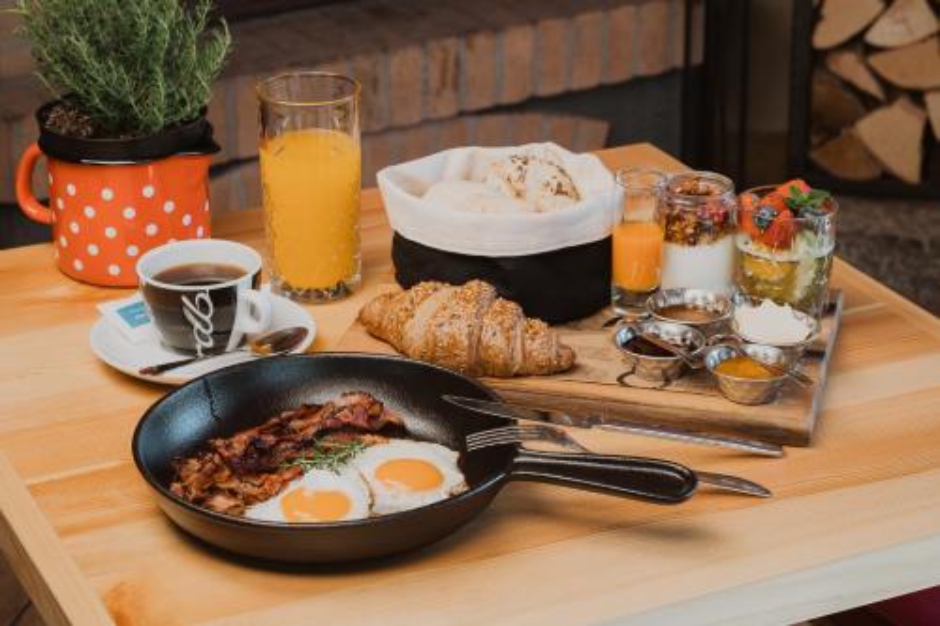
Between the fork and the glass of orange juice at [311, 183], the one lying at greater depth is the glass of orange juice.
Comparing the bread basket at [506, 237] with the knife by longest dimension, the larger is the knife.
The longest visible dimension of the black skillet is 1 ft.
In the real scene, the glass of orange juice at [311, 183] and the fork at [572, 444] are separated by 1 ft, point to point.
